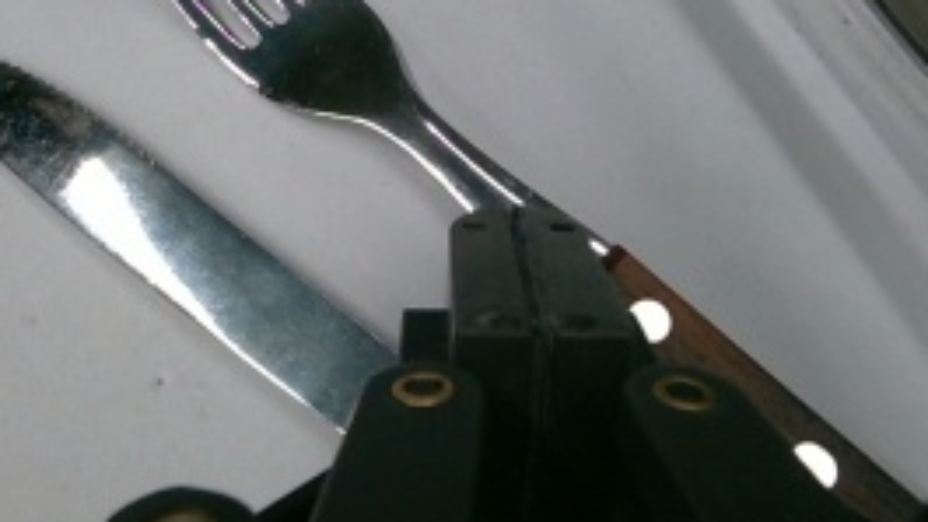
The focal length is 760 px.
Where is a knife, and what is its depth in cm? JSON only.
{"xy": [138, 211], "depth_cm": 11.7}
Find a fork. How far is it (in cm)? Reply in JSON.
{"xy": [281, 22], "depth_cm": 12.8}
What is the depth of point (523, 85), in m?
0.124
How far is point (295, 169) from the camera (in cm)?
11.9
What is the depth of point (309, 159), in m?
0.120
